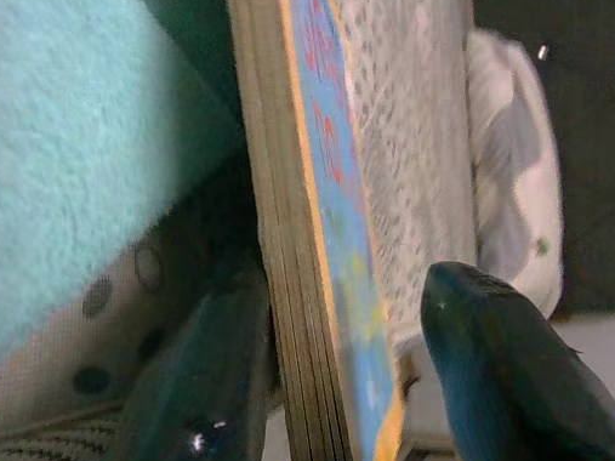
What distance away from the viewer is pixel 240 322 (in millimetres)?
73

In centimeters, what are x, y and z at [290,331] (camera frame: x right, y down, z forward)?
(-0.3, 1.7, 8.5)

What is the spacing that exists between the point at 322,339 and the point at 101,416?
3.9 centimetres

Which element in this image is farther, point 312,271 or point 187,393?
point 312,271

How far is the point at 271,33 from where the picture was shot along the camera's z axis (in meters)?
0.08

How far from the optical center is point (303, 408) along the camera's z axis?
0.08 m

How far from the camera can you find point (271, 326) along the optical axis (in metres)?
0.08

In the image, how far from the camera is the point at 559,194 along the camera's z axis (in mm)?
997

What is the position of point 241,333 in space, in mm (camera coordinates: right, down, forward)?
(-9, 15, 72)

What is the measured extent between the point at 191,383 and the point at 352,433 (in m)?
0.04

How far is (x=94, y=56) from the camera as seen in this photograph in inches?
2.73

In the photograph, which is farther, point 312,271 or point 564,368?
point 312,271

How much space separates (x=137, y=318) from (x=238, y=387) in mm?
32

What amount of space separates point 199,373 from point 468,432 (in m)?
0.04

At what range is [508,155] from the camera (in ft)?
2.98

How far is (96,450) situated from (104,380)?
0.01 meters

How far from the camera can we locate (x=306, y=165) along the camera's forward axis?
0.287 ft

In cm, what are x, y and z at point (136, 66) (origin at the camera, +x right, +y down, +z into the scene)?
(-2.6, -2.5, 7.8)

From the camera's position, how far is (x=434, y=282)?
0.299ft

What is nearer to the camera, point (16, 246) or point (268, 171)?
point (16, 246)

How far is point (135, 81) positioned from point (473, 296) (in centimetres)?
6.3
